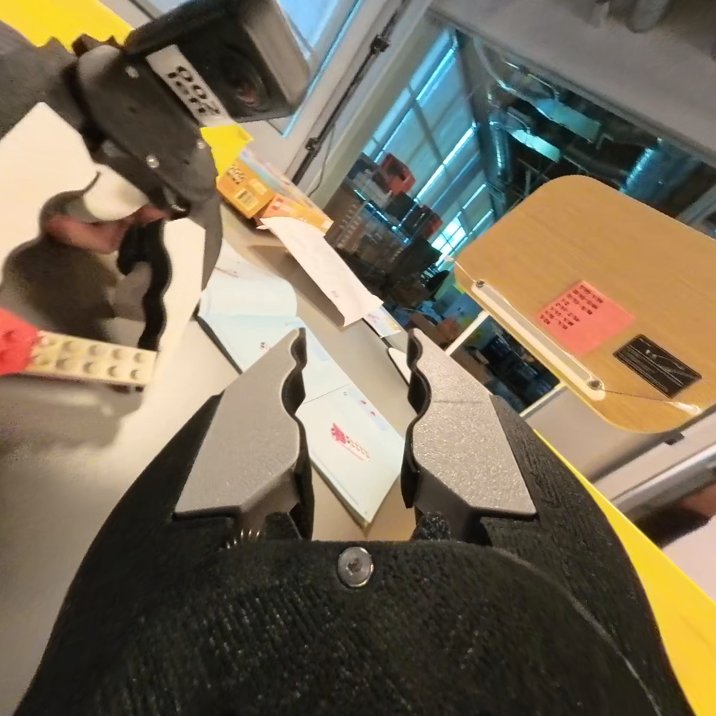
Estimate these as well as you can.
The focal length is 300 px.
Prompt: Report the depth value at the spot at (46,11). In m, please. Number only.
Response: 0.249

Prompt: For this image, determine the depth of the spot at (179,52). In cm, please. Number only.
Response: 13.9

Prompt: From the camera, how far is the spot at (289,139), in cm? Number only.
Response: 318.8

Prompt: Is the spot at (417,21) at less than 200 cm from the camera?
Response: No.

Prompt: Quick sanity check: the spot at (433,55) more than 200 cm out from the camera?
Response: Yes.

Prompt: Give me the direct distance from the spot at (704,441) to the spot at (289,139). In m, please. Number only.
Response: 5.148

